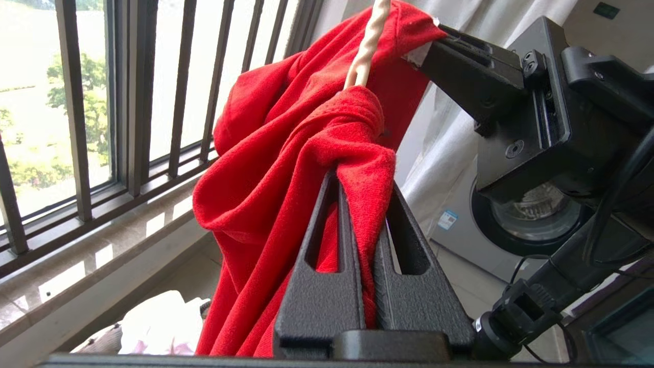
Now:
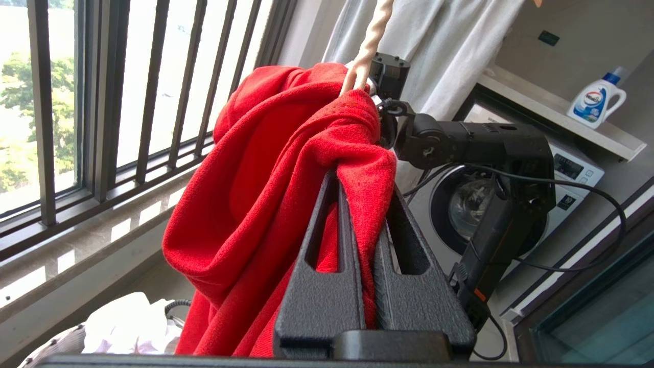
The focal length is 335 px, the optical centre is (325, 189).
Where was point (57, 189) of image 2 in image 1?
[92, 184]
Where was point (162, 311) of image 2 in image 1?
[197, 310]
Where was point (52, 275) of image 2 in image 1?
[90, 271]
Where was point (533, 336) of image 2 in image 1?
[587, 338]
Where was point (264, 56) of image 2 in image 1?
[295, 43]
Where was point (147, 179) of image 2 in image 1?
[179, 172]
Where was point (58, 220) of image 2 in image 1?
[94, 215]
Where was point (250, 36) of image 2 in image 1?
[280, 23]
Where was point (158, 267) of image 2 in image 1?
[192, 261]
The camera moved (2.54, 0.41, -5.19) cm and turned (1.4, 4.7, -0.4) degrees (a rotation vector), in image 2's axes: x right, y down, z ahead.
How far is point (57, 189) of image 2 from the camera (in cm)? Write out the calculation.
Same point in image 1: (92, 184)
Lens distortion: small
Corrected for the turn = (92, 184) rotated by (-1.4, -4.7, 0.4) degrees = (49, 190)
Parallax in x = 49 − 57 = -8 px, too small to triangulate
Depth by eye ≈ 82.5 cm
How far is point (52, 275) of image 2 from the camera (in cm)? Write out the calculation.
Same point in image 1: (90, 271)
Lens distortion: small
Corrected for the turn = (90, 271) rotated by (-1.4, -4.7, 0.4) degrees = (44, 284)
Parallax in y = 284 − 275 = 9 px, too small to triangulate
Depth by eye ≈ 73.6 cm
